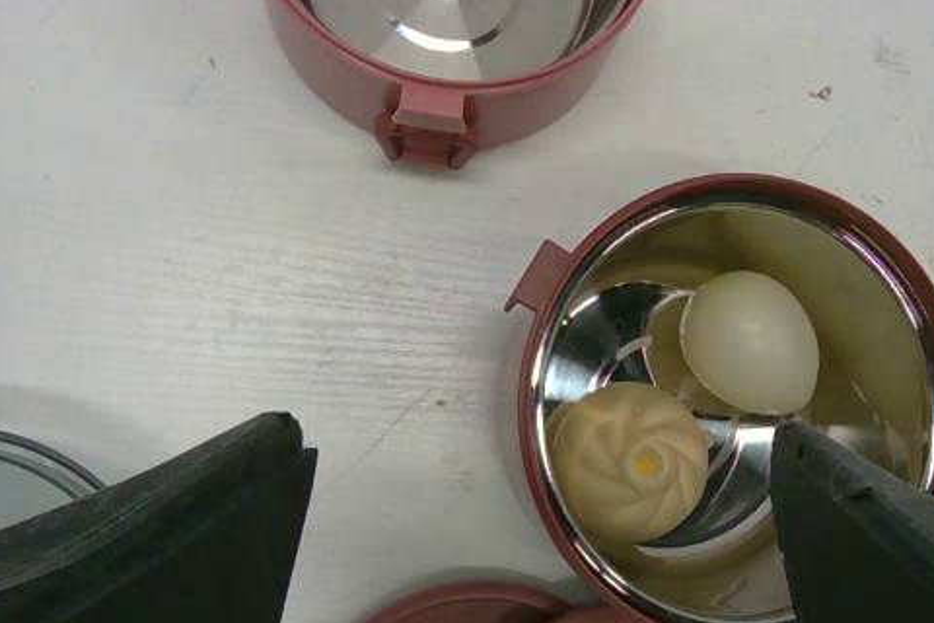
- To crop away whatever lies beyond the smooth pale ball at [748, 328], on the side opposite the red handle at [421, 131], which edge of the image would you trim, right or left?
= right
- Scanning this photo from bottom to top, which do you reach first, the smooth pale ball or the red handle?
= the smooth pale ball
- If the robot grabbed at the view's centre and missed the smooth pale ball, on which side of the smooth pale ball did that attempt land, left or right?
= left
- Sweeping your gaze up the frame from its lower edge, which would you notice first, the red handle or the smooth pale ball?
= the smooth pale ball
